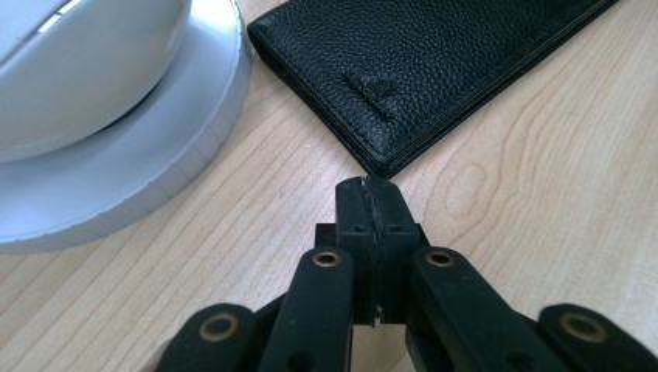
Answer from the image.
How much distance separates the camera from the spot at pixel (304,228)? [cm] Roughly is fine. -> 13 cm.
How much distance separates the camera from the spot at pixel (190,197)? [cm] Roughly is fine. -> 14 cm.
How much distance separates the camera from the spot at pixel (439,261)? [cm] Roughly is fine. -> 7 cm.
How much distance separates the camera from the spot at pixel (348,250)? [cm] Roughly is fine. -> 8 cm.
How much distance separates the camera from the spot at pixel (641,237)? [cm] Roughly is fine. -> 12 cm.
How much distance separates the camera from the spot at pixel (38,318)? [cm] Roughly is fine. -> 12 cm.
